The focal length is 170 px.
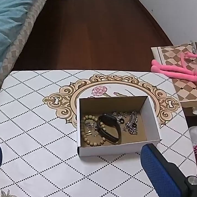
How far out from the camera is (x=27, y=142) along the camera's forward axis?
37.8 cm

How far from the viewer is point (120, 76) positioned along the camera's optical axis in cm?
53.8

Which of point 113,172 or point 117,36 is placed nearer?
point 113,172

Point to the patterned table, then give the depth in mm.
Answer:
(47, 172), 342 mm

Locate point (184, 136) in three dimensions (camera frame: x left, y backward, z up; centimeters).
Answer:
(-24.4, -42.5, -10.5)

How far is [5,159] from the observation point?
0.344 m

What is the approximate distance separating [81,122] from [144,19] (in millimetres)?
1769

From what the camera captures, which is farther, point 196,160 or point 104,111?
point 196,160

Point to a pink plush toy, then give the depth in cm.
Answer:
(195, 65), 92.7 cm

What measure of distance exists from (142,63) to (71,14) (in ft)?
3.303

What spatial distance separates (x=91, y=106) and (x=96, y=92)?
3.41 inches

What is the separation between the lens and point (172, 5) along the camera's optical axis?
1209mm

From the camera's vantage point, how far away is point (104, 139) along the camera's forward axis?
0.398 metres

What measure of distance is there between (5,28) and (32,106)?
0.334 metres

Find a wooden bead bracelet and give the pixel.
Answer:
(87,132)

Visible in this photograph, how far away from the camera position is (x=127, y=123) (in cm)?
43.1

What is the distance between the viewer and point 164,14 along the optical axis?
1406mm

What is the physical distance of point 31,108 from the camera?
439 mm

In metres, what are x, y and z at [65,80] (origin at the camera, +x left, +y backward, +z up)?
(0.101, -0.509, 0.054)

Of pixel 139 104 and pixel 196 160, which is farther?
pixel 196 160

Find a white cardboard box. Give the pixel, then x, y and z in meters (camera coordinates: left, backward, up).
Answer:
[112, 150], at (-0.033, -0.352, -0.112)

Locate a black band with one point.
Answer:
(110, 128)
